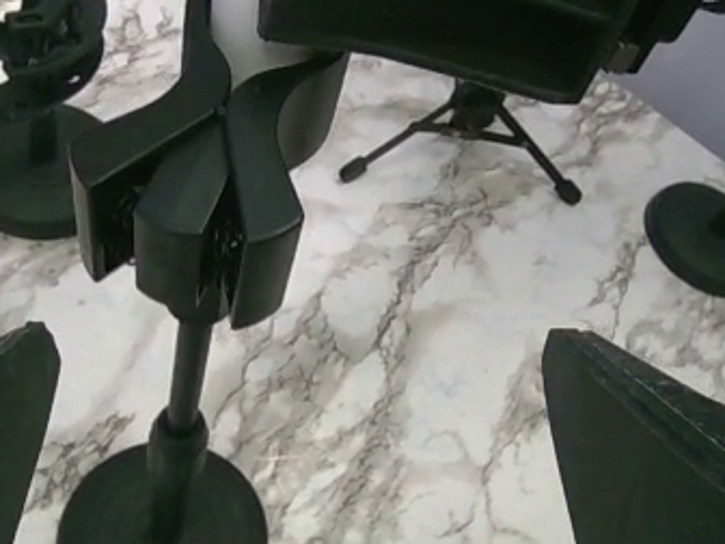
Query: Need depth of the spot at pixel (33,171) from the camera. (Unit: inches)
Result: 21.2
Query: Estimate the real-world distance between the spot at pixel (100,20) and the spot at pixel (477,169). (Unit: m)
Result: 0.369
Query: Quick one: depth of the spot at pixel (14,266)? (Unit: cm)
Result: 51.8
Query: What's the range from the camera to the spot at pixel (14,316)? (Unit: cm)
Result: 50.0
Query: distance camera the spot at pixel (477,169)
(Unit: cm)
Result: 68.5
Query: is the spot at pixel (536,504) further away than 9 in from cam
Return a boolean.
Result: True
